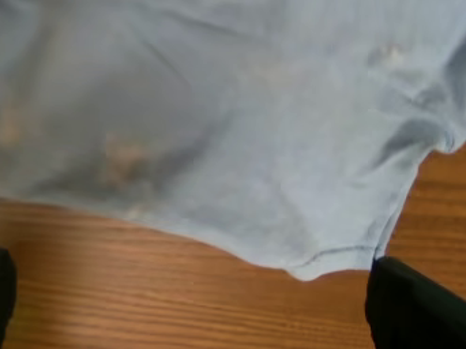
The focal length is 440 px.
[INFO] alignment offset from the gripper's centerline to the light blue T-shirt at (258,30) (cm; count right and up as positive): (3, 2)
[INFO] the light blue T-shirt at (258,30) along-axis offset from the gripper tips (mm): 111
